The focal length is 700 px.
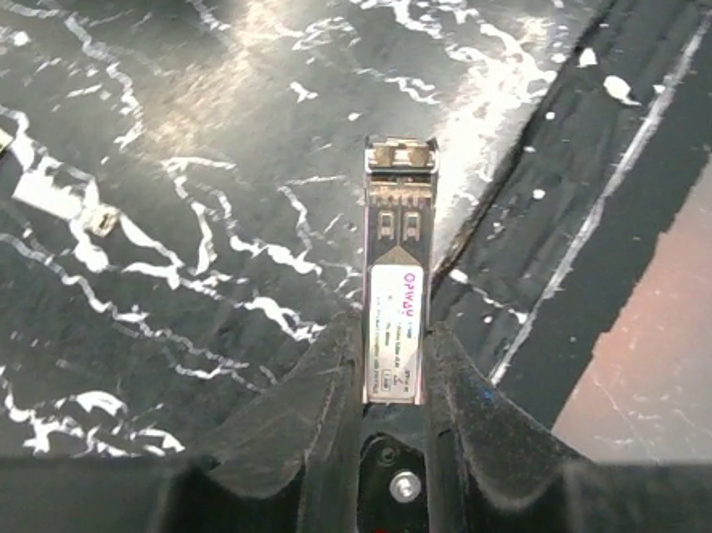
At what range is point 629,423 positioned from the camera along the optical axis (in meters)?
0.482

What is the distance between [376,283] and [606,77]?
38.2 cm

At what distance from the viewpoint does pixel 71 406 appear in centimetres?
43.1

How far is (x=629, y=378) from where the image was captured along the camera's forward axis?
0.478 meters

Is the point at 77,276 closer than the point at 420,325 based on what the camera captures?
No

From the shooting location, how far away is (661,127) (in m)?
0.461

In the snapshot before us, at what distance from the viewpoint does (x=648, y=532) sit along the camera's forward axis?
3.1cm

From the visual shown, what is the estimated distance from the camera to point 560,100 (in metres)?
0.453

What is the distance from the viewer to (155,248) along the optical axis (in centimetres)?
42.7

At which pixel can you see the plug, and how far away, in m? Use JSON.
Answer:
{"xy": [397, 275], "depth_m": 0.135}

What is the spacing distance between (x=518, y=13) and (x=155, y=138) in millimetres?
243

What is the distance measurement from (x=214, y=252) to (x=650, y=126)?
302 mm

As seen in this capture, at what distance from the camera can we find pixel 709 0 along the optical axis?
0.456 metres

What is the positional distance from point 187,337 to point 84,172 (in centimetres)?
11.6

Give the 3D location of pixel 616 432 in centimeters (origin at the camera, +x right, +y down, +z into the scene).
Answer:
(18.4, 11.7, 48.2)

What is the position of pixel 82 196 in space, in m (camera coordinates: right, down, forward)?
(-0.160, -0.042, 0.418)

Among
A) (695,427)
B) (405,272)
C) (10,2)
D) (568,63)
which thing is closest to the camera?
(405,272)

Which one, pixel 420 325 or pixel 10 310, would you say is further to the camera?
pixel 10 310
